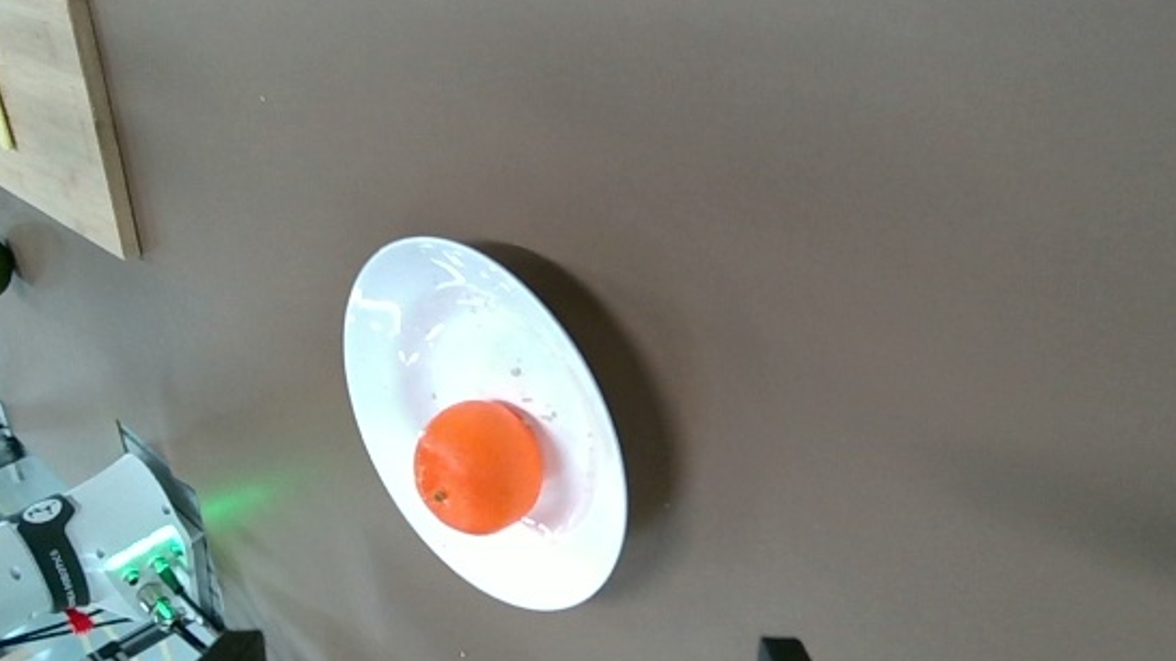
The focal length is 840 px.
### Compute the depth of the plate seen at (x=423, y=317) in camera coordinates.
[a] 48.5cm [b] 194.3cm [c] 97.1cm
[a]

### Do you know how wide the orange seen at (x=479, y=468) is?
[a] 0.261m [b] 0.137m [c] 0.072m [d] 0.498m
[c]

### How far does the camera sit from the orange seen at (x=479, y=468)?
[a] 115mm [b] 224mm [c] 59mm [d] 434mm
[d]

